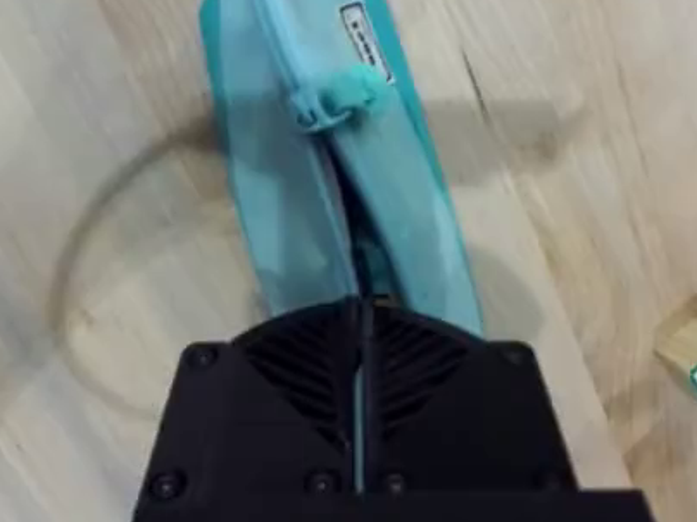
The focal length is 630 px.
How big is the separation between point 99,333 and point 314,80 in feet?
0.565

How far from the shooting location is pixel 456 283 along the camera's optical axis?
0.703 ft

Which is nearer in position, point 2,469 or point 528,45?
point 528,45

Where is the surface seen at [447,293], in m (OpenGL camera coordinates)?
(0.033, -0.011, -0.212)

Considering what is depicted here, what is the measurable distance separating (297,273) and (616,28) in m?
0.194

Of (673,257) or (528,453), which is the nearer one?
(528,453)

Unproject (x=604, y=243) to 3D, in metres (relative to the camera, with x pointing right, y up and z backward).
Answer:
(0.128, 0.009, -0.315)

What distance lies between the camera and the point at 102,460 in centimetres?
31.7

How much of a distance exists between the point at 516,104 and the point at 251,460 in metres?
0.220

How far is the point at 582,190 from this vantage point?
30.7 cm

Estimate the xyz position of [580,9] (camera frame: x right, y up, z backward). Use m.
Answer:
(0.106, 0.115, -0.287)

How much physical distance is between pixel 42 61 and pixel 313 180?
0.148 m

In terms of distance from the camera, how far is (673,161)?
308 millimetres

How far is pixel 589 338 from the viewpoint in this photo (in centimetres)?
32.6

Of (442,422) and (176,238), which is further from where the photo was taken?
(176,238)

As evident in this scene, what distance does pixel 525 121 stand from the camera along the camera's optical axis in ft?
0.973

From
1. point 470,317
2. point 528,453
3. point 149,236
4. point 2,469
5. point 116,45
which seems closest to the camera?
point 528,453

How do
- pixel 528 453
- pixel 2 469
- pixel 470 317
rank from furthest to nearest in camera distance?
pixel 2 469 > pixel 470 317 > pixel 528 453

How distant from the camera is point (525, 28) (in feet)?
0.940

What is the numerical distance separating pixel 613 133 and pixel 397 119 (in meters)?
0.146

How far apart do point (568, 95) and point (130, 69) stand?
19.9 centimetres

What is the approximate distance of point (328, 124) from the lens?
202 mm

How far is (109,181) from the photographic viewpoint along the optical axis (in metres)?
0.285
